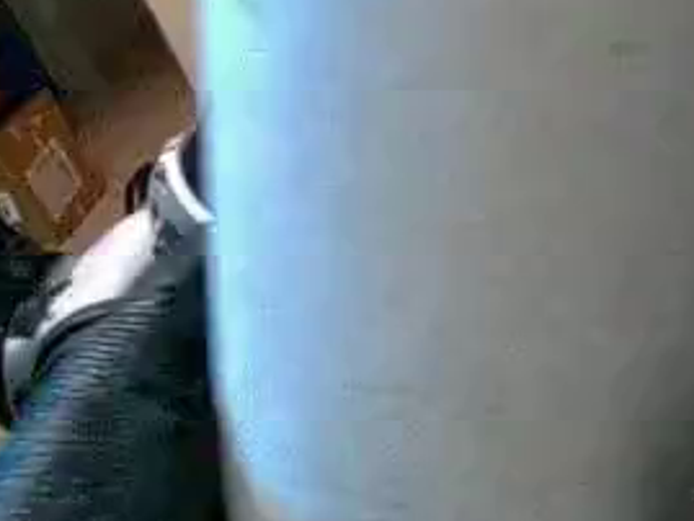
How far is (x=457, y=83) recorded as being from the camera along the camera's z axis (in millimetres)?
66

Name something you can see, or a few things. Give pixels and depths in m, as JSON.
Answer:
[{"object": "leg", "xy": [512, 202], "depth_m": 0.069}]

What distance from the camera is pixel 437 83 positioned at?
2.62 inches

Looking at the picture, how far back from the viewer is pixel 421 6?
0.065 meters

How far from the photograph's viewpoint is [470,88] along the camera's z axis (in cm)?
6.6

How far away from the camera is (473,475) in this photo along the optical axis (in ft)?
0.248

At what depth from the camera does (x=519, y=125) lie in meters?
0.067

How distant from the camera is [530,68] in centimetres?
6.5

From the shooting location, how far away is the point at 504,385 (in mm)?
73
